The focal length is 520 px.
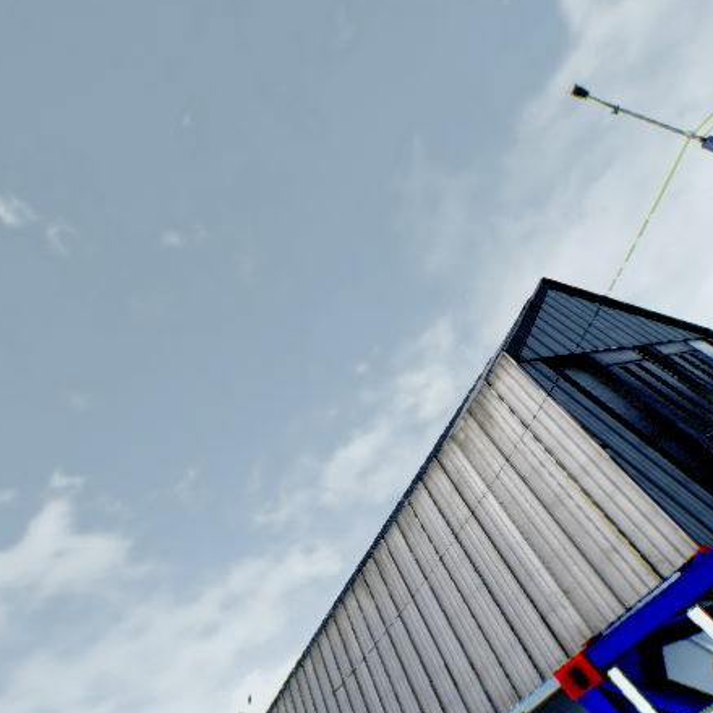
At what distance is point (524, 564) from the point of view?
1850 cm

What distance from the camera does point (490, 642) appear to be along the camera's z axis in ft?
63.8

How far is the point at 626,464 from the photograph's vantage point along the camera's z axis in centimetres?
1710

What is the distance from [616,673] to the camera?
91.7 inches

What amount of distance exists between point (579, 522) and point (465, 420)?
594 centimetres

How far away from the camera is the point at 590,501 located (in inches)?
651

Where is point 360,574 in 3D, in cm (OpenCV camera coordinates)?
(17, 1161, 2708)

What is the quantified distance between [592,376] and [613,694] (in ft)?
75.7

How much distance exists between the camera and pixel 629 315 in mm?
32695

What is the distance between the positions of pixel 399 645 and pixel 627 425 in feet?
46.7

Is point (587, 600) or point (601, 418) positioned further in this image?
point (601, 418)

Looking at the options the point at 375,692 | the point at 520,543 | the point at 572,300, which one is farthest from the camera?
the point at 572,300

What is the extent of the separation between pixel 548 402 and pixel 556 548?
4834 millimetres

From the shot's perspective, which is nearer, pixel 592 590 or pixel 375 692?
pixel 592 590

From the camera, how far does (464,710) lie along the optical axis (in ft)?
66.4

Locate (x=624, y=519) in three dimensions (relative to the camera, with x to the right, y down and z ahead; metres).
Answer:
(7.81, 4.82, 15.73)

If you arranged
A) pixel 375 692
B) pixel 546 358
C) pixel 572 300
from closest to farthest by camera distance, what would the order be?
pixel 546 358, pixel 375 692, pixel 572 300

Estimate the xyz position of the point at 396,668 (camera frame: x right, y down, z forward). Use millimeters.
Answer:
(1828, 14726, 23962)

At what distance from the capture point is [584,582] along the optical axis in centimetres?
1658

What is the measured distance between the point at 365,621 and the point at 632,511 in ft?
52.3

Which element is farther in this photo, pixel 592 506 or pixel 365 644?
pixel 365 644

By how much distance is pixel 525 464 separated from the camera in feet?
61.8

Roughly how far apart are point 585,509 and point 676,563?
280 centimetres
